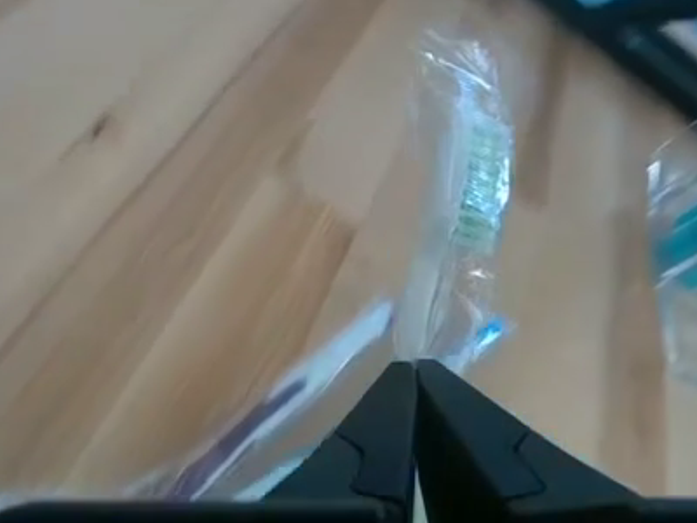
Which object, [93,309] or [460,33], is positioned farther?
[460,33]

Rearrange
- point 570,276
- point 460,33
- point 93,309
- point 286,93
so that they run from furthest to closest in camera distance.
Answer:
1. point 460,33
2. point 570,276
3. point 286,93
4. point 93,309

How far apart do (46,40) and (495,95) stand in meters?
0.239

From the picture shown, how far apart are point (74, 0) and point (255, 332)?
15.7 cm

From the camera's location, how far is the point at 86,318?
0.174 metres

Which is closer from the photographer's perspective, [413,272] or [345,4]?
[413,272]

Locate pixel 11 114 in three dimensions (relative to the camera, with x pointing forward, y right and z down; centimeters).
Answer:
(19.8, -11.5, -5.0)

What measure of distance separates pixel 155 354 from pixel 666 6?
428 millimetres

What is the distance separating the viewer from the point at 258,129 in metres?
0.244

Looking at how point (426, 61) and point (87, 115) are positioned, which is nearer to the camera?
point (87, 115)

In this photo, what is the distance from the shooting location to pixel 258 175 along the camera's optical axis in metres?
0.232

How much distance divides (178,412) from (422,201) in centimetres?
14.9

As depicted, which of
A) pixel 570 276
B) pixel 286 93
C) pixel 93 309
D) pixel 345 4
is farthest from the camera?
pixel 345 4

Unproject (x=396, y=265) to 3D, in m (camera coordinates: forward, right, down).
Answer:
(0.240, 0.021, 0.002)

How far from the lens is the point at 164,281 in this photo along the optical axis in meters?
0.191

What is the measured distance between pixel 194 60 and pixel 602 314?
0.230 meters

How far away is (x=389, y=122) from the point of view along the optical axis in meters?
0.285

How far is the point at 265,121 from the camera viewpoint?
249 millimetres

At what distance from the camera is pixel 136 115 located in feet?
0.723

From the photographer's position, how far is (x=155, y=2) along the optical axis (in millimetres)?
255

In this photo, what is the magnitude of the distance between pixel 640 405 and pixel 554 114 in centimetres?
19.3

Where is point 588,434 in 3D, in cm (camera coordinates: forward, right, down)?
(24.0, 10.5, 7.6)

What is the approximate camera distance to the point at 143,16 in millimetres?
248
